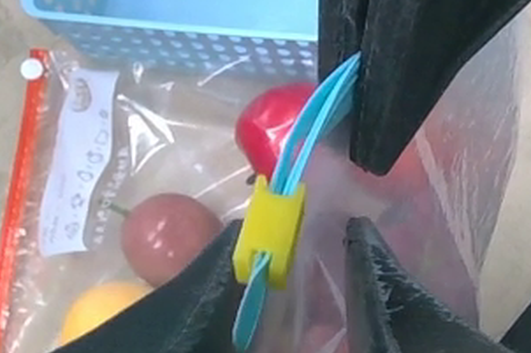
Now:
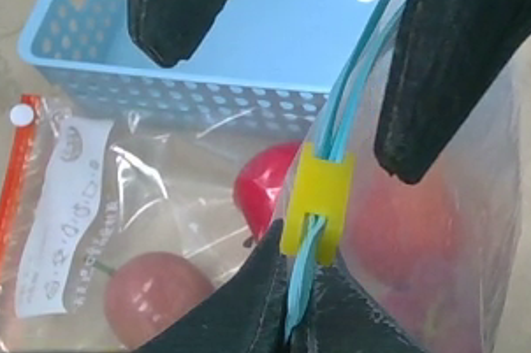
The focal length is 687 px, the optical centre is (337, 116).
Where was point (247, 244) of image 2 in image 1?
[249, 182]
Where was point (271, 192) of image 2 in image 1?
[271, 132]
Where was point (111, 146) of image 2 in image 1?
[118, 96]
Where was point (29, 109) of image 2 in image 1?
[37, 63]
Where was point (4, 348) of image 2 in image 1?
[29, 284]
